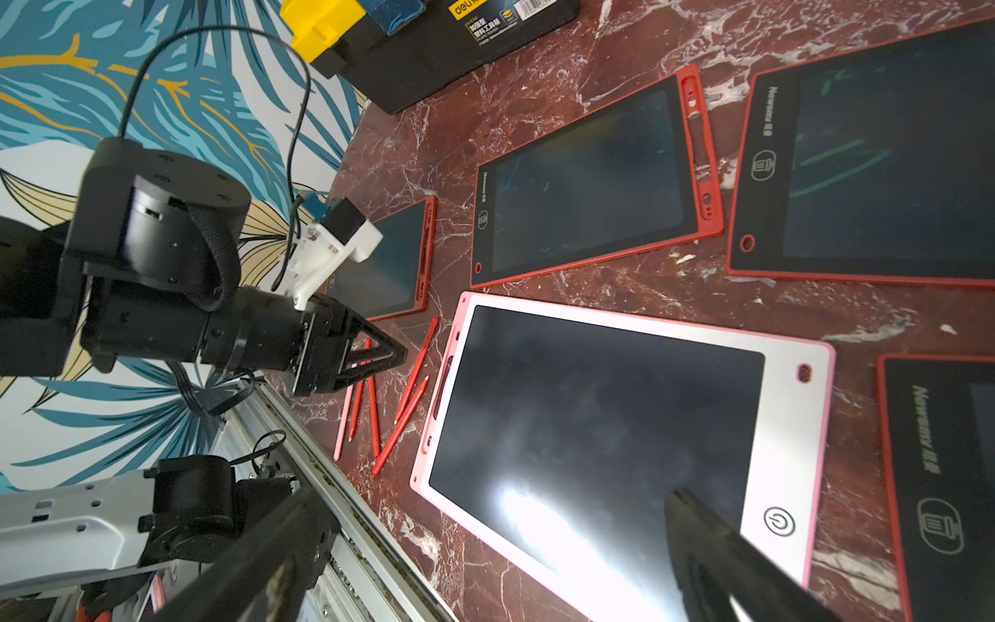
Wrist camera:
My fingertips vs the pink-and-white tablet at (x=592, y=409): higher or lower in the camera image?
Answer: Lower.
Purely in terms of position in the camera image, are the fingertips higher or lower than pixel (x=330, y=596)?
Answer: Higher.
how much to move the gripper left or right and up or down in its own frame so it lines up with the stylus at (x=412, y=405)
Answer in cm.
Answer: 8.3 cm left and 16.4 cm down.
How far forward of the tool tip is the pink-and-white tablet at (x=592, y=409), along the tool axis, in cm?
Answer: 13.8 cm.
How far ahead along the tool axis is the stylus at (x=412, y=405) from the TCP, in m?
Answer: 0.223 m.
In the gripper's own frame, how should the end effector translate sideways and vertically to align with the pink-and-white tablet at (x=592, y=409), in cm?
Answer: 7.5 cm right and 9.2 cm down.
